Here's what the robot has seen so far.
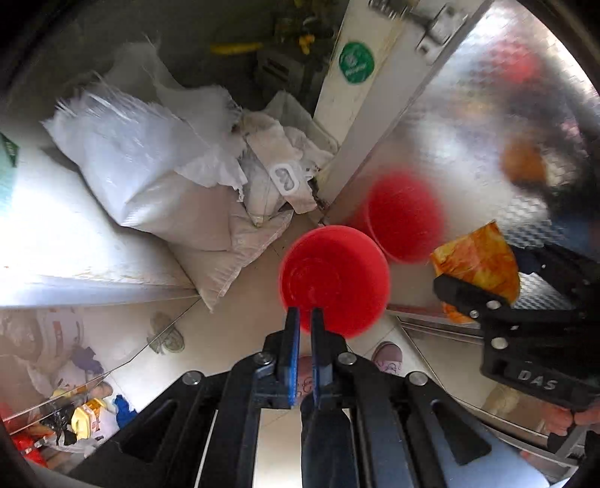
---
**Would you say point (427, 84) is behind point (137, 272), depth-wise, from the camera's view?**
no

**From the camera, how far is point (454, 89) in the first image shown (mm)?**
approximately 120 mm

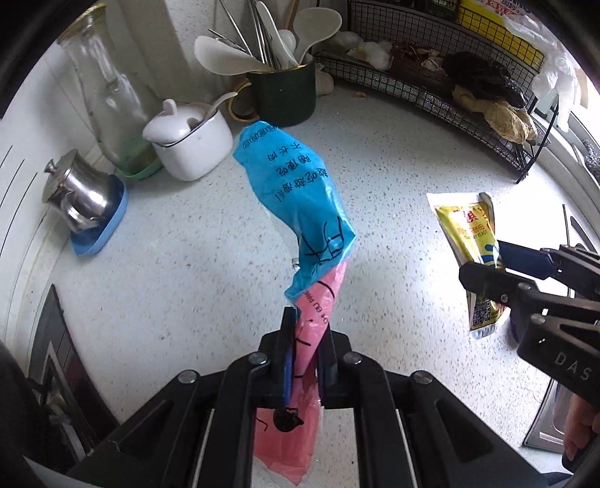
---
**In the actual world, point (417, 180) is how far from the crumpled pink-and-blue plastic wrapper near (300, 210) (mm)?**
approximately 161 mm

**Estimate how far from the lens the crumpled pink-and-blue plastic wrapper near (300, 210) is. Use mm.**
approximately 105 mm

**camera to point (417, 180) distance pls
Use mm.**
approximately 204 mm

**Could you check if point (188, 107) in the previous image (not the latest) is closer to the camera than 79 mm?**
no

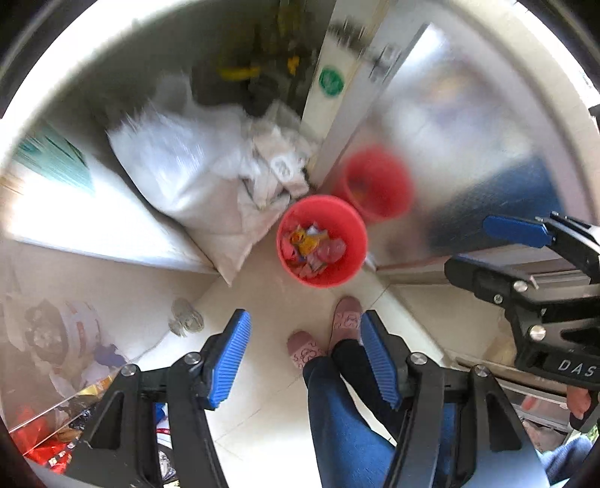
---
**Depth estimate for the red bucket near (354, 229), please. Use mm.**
approximately 585 mm

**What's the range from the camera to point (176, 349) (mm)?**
approximately 667 mm

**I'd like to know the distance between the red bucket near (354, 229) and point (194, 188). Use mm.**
approximately 405 mm

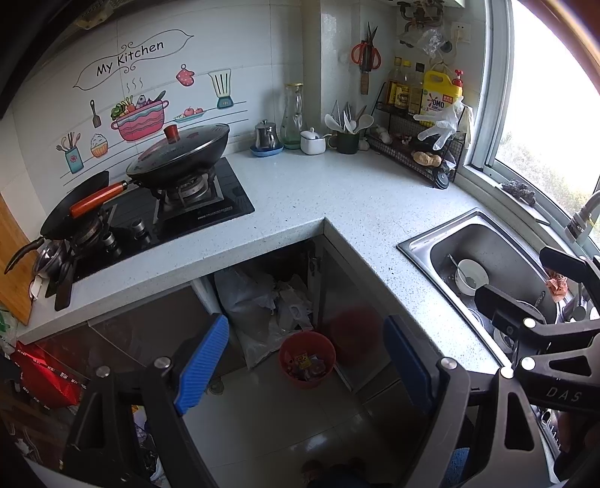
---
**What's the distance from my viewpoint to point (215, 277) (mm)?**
approximately 731 mm

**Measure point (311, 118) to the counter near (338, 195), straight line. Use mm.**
approximately 437 mm

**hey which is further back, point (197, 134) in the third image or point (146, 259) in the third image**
point (197, 134) in the third image

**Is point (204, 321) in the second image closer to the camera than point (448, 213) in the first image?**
yes

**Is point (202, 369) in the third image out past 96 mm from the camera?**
no

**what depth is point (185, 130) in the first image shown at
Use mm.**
approximately 181 mm

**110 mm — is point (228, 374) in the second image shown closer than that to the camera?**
yes

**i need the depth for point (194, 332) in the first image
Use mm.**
approximately 589 mm

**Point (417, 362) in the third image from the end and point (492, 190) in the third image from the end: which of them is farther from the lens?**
point (492, 190) in the third image from the end

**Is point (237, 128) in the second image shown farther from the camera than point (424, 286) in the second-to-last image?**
no

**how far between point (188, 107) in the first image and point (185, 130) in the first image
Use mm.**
approximately 35 mm

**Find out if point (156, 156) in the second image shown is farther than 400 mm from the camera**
no

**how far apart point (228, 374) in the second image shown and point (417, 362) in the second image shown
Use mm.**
approximately 143 mm

